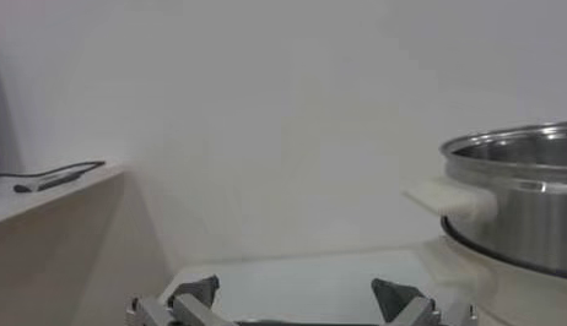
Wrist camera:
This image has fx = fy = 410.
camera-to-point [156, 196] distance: 0.74 metres.
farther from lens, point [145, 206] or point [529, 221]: Point [145, 206].
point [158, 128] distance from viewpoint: 0.71 metres.
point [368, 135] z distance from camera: 0.68 metres.
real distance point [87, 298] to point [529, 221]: 0.79 metres.
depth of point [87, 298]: 0.78 metres.
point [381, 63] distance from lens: 0.67 metres.
